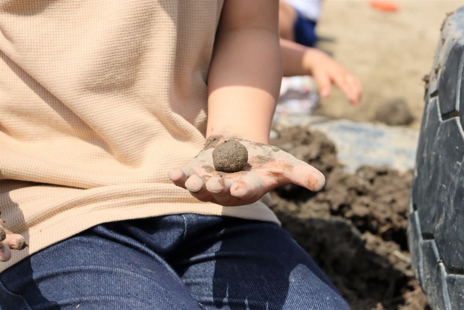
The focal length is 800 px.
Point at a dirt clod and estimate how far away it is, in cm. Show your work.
Location: (394, 113)
Opposite edges: (375, 112), (412, 114)
Apparent span = √((412 - 375)² + (114 - 112)²) = 37 px
Physical span ≈ 6.5 cm
Distance from the camera = focal length × physical span / apparent span = 800 × 6.5 / 37 = 140.5 cm
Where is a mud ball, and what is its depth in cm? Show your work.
Location: (230, 156)
Opposite edges: (212, 162), (247, 151)
Apparent span = √((247 - 212)² + (162 - 151)²) = 37 px
Physical span ≈ 2.5 cm
Distance from the camera = focal length × physical span / apparent span = 800 × 2.5 / 37 = 54.1 cm
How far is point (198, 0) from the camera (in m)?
0.600
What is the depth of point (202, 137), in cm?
60.4
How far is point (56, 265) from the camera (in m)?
0.533
